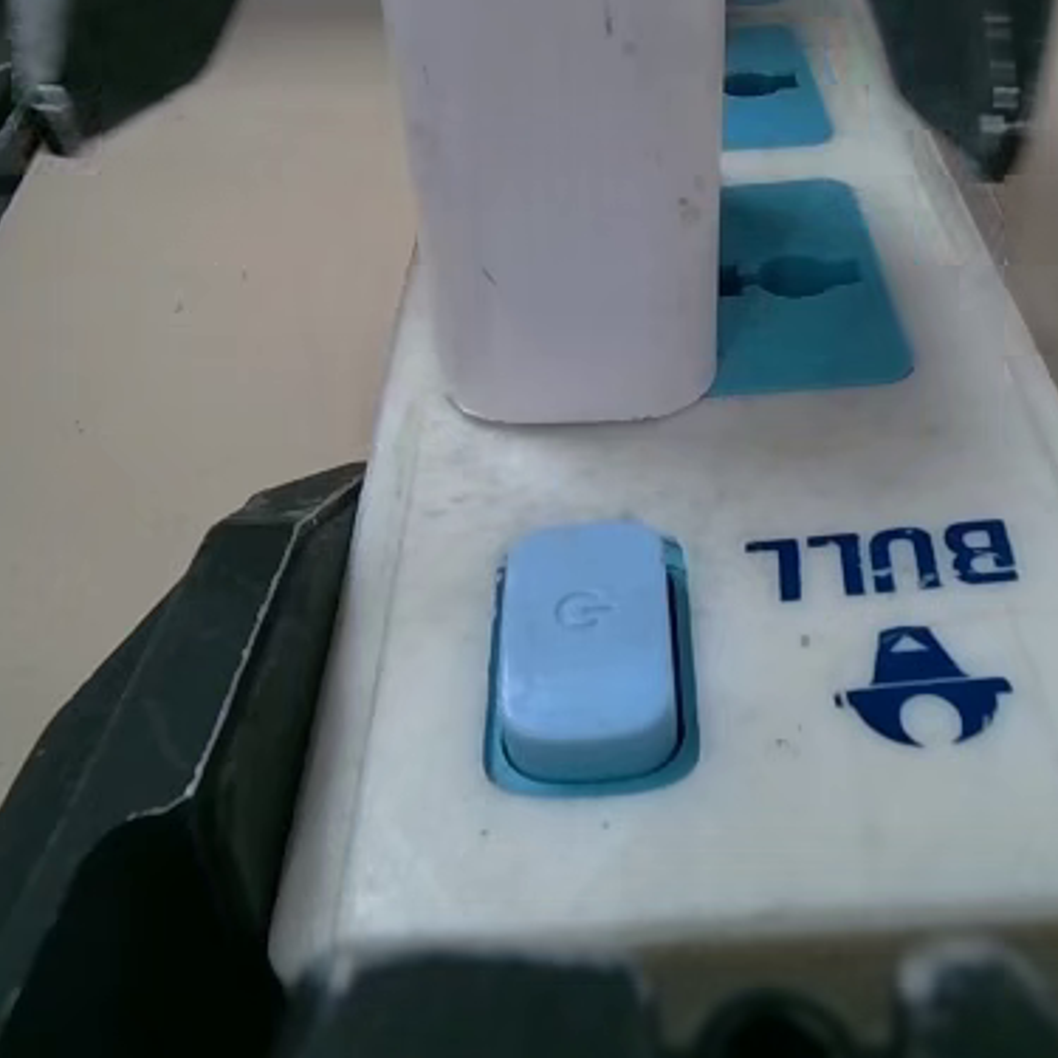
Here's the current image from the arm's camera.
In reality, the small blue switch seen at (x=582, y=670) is 1.1 cm wide.
